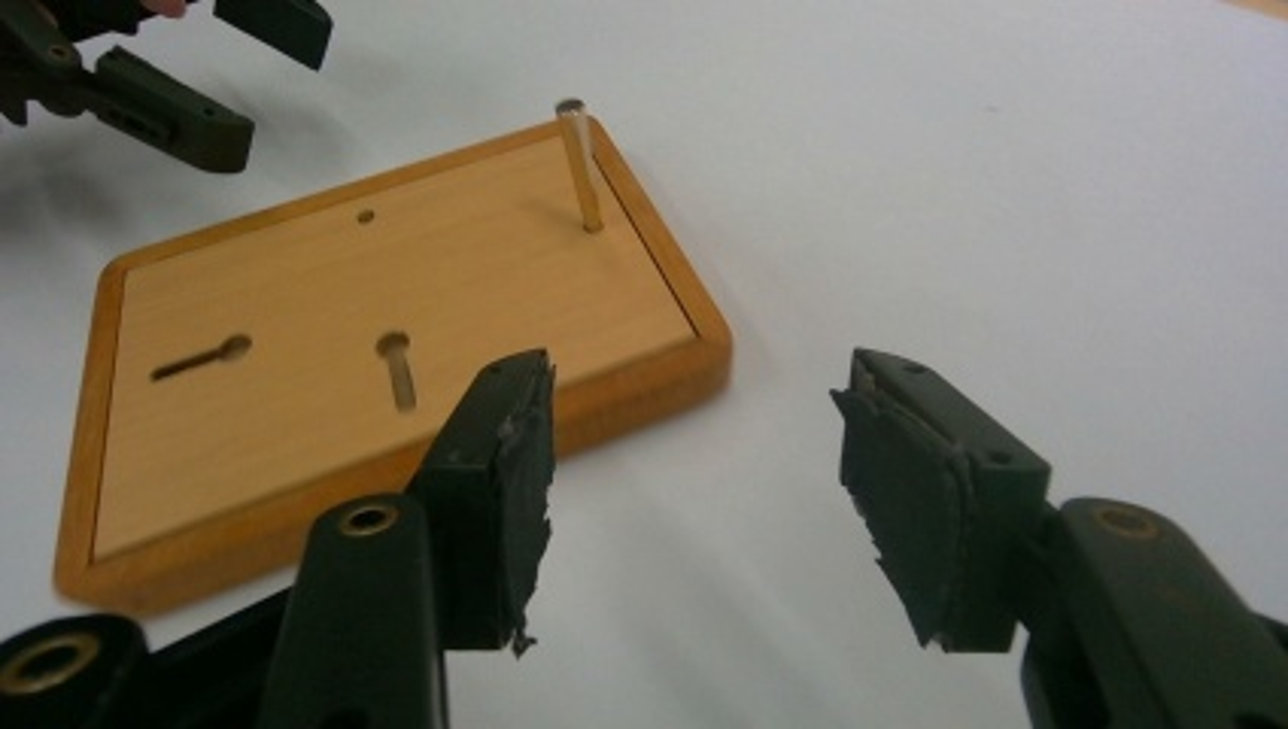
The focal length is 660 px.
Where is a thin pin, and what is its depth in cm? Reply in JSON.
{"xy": [575, 129], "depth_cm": 19.9}
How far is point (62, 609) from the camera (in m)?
0.170
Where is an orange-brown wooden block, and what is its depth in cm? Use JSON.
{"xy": [296, 332], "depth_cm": 18.8}
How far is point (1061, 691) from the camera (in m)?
0.063
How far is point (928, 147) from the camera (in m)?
0.248
